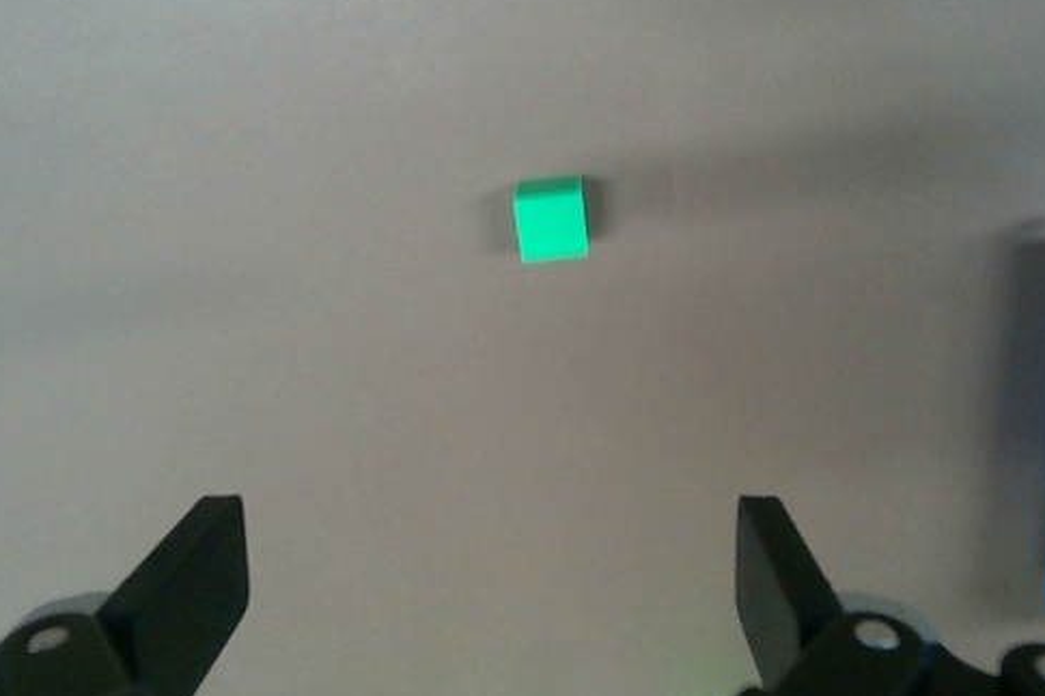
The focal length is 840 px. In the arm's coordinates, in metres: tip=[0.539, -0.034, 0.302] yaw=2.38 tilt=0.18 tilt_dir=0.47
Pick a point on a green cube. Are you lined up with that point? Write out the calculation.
Green cube: at (550, 205)
Going straight down, the gripper lands at: (555, 229)
Offset right in the image ~ -0.003 m
Offset up in the image ~ 0.011 m
Image right, in the arm's axes = (cos(yaw), sin(yaw)) = (cos(2.38), sin(2.38)) = (-0.724, 0.690)
Image up, in the arm's axes = (-sin(yaw), cos(yaw)) = (-0.690, -0.724)
Move = offset right * image right + offset up * image up = -0.003 * (-0.724, 0.690) + 0.011 * (-0.690, -0.724) = (-0.005, -0.010) m
Goal = tip + move = (0.539, -0.034) + (-0.005, -0.010) = (0.534, -0.044) m
Distance to move = sqrt((-0.005)**2 + (-0.010)**2) = 0.011 m
Lined up (within 0.02 m)? 0.011 < 0.02, so yes
